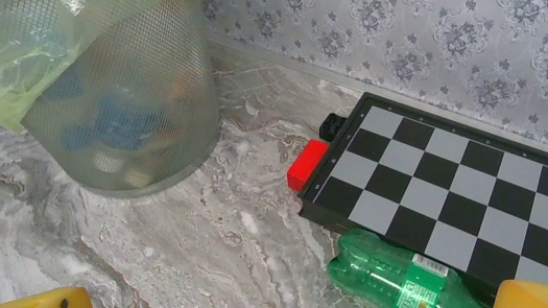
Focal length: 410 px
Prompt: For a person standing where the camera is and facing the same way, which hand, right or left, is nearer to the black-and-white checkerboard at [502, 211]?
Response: right

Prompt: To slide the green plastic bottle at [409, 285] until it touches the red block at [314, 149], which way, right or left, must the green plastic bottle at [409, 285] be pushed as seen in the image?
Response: left

